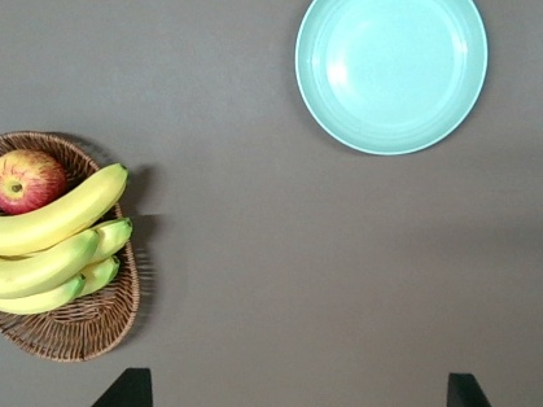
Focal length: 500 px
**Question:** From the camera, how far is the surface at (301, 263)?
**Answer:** 59.6cm.

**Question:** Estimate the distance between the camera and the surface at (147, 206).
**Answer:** 61.8cm.

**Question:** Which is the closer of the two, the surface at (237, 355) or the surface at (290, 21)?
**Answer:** The surface at (290, 21).

